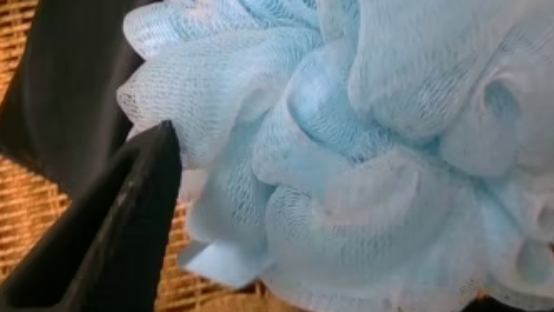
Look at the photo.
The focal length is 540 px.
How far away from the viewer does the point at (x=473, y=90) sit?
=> 0.103 metres.
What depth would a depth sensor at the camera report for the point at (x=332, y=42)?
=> 0.106 metres.
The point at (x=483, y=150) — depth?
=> 0.107 metres.
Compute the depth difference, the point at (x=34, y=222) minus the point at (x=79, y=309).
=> 0.171 metres.
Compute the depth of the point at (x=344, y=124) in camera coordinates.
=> 0.108 metres.
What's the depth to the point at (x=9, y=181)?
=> 0.248 metres.
